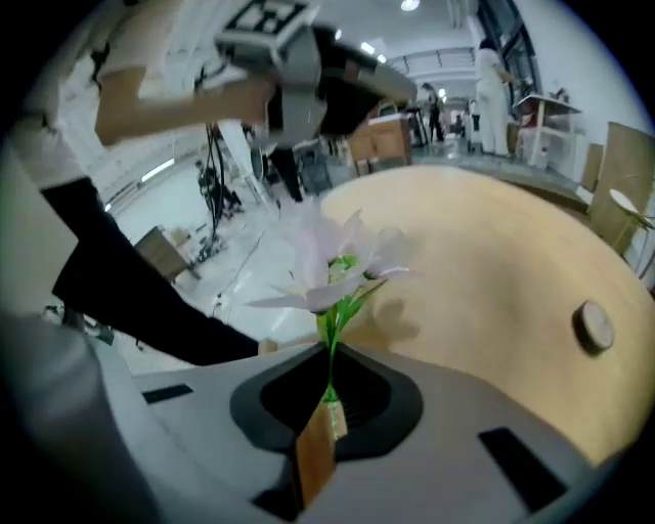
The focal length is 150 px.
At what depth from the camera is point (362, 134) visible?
1.219m

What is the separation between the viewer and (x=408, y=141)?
1223 millimetres

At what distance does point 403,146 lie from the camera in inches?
43.94

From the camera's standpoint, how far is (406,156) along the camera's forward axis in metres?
1.214

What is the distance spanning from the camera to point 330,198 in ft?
1.540

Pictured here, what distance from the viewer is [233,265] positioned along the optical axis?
143.1 cm

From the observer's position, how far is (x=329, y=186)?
237.0cm

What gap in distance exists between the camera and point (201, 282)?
1416 mm

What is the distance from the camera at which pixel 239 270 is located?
51.43 inches
